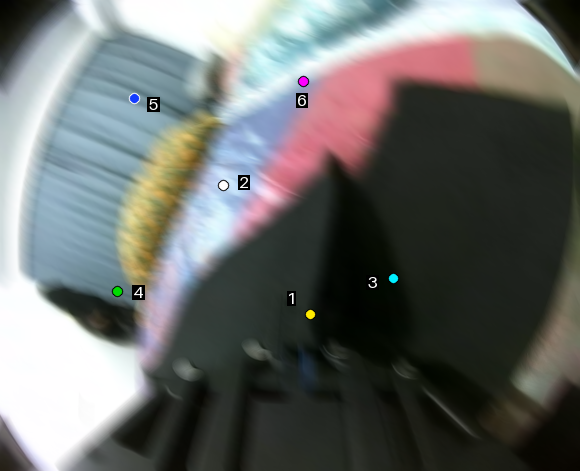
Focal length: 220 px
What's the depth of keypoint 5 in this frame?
roughly 1.360 m
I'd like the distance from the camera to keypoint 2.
roughly 0.422 m
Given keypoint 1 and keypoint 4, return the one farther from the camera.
keypoint 4
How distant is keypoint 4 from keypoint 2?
roughly 2.584 m
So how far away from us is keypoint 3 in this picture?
roughly 0.103 m
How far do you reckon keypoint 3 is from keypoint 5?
roughly 2.493 m
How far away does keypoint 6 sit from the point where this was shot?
roughly 0.280 m
